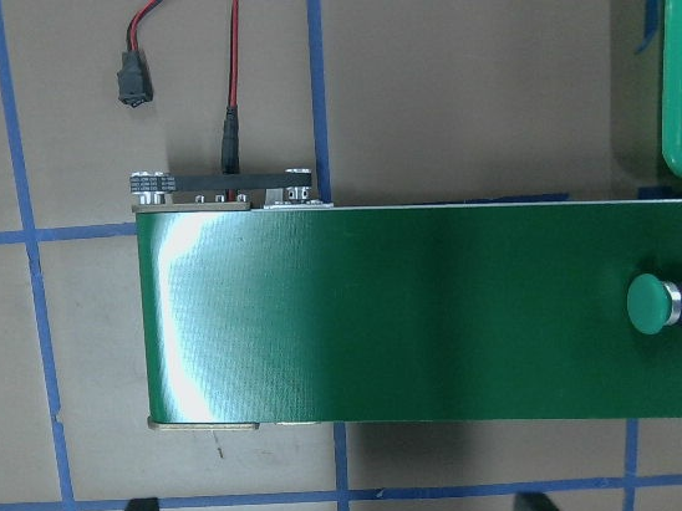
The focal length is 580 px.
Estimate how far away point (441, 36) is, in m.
0.426
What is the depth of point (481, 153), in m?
0.440
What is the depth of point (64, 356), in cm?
48.3
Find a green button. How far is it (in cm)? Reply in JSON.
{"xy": [647, 297], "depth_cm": 36.7}
